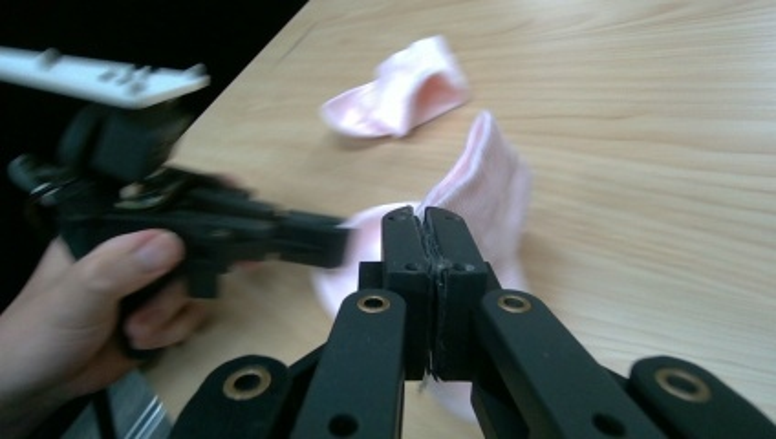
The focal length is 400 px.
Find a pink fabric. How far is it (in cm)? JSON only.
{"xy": [418, 86], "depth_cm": 26.8}
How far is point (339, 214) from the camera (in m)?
0.265
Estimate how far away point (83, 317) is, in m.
0.179
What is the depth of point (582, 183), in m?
0.195
